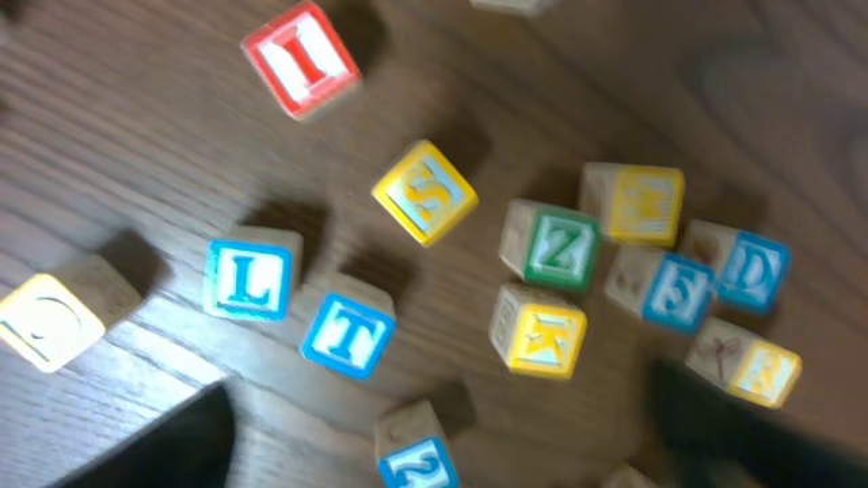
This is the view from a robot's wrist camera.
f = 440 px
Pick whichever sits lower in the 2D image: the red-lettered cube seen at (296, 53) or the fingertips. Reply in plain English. In the 2D image, the fingertips appear lower than the red-lettered cube seen at (296, 53).
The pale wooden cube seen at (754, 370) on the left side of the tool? no
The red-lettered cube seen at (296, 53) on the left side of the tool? yes
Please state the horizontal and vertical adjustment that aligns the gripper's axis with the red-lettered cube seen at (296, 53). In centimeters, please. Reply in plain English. Aligning the claw with the red-lettered cube seen at (296, 53) in the end effector's frame takes 4.7cm to the left and 6.8cm up.
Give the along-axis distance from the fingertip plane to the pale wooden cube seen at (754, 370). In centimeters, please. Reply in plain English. The gripper's remaining advance to be level with the pale wooden cube seen at (754, 370) is 9.8cm.
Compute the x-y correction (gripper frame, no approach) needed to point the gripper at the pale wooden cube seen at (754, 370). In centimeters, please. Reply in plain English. To center the pale wooden cube seen at (754, 370) on the tool axis, the gripper moves 15.9cm to the right and 7.5cm down.
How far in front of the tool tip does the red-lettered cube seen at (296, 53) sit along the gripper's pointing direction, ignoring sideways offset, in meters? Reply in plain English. The forward offset of the red-lettered cube seen at (296, 53) from the gripper's fingertips along the tool axis is 0.095m.
